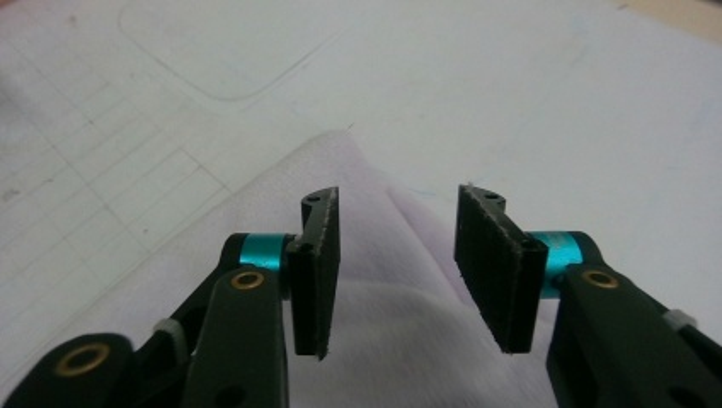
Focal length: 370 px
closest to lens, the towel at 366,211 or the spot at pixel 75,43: the towel at 366,211
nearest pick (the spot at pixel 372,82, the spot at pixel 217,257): the spot at pixel 217,257
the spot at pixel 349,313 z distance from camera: 16.1 cm
